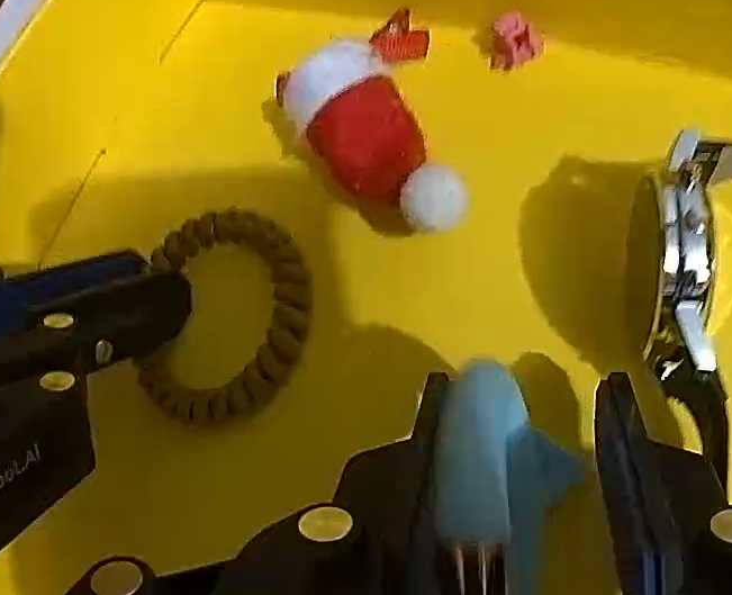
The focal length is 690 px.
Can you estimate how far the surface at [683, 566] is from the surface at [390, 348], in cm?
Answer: 9.6
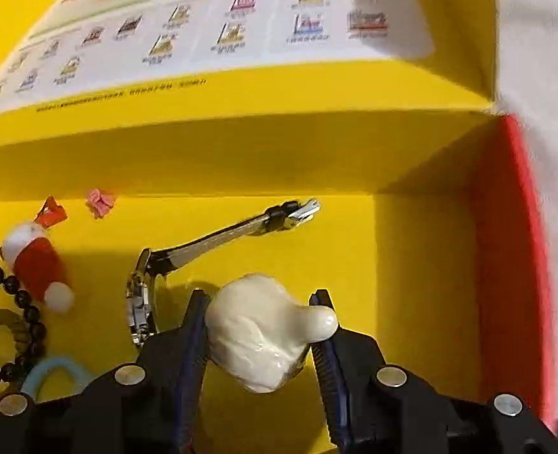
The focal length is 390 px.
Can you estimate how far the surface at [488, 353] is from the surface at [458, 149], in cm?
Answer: 7.6
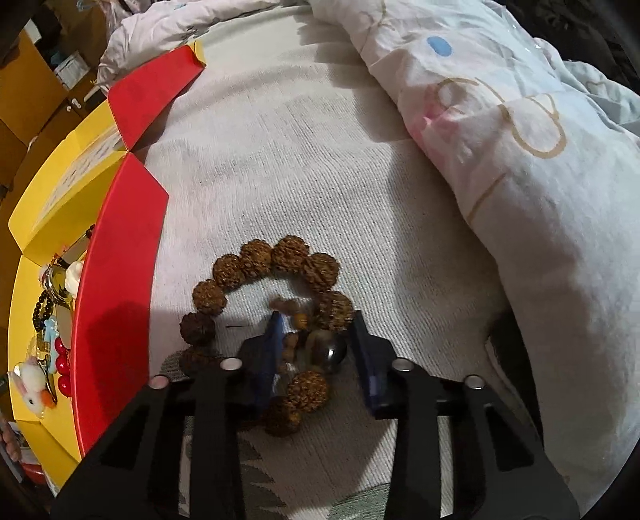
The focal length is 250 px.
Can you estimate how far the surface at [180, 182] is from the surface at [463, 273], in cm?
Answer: 20.3
